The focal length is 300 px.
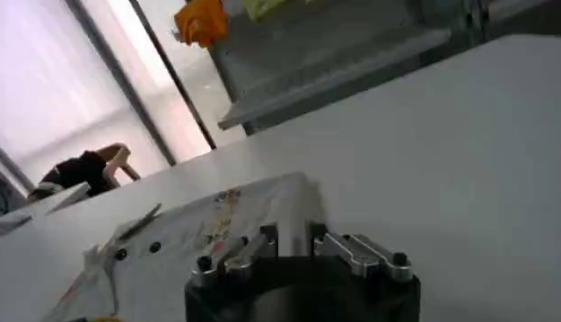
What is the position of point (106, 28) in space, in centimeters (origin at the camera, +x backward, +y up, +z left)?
(-171.7, 75.8, 99.5)

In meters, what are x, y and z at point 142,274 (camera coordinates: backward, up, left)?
(-0.323, -0.125, 0.151)

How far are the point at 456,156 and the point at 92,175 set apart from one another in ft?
6.751

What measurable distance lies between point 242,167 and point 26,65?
84.32 inches

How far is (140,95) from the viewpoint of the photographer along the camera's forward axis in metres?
1.875

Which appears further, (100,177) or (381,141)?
(100,177)

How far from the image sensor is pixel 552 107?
295 millimetres

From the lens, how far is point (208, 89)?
1762 millimetres

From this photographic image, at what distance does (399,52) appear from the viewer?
1026mm

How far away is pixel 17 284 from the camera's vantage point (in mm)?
479

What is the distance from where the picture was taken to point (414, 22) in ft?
4.223

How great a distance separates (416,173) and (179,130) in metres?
1.837

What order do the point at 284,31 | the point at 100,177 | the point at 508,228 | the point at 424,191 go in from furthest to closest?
the point at 100,177 → the point at 284,31 → the point at 424,191 → the point at 508,228

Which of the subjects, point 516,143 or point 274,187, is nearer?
point 516,143

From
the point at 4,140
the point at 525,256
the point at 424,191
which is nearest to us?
the point at 525,256

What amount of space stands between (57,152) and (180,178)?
6.871 ft

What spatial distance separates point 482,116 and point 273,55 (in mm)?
1230

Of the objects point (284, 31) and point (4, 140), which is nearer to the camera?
point (284, 31)

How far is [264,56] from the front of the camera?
145.3 centimetres

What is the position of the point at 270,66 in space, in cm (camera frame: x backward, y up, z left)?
(-147.4, 46.2, 4.8)

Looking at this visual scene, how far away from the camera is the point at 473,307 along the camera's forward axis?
0.165 meters

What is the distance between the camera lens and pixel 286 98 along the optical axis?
1.130m

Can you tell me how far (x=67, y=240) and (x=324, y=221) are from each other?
1.749 feet
